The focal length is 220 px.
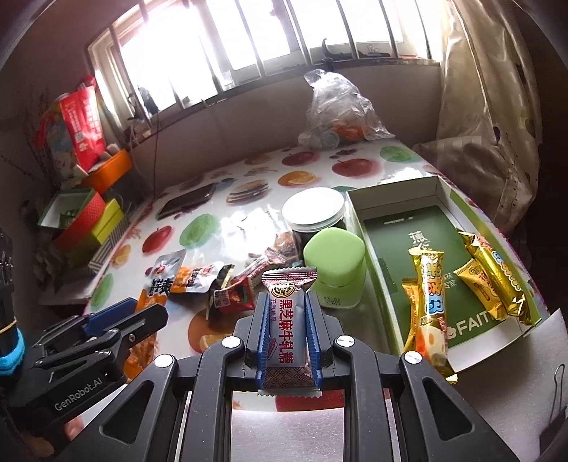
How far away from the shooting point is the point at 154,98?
573mm

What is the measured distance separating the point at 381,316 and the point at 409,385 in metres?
0.146

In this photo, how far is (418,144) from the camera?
1.933ft

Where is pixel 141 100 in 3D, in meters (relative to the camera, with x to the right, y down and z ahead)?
(-0.489, -0.457, 0.551)

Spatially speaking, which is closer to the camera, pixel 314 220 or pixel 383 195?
pixel 314 220

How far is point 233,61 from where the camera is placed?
552mm

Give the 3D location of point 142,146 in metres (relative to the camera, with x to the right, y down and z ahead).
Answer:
(-0.497, -0.301, 0.623)

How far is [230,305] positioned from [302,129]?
1.817 feet

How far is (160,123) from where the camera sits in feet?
1.985

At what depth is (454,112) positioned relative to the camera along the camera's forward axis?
46.5cm

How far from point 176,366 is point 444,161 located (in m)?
0.706

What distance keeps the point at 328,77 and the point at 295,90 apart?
6.40 inches

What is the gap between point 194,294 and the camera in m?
0.273

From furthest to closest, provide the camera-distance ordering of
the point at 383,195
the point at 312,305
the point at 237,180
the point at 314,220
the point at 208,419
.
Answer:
the point at 237,180 → the point at 383,195 → the point at 314,220 → the point at 312,305 → the point at 208,419

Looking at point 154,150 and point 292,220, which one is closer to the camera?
point 292,220

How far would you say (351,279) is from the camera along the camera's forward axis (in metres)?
0.171

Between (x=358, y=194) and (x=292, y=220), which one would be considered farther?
(x=358, y=194)

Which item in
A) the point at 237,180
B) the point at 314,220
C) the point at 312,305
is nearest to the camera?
the point at 312,305

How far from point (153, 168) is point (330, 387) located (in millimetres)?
810

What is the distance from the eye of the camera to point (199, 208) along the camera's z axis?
18.42 inches

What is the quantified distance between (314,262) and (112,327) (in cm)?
15.7

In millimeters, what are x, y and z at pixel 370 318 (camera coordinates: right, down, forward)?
(82, 82, 185)

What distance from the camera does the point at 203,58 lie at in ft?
1.596
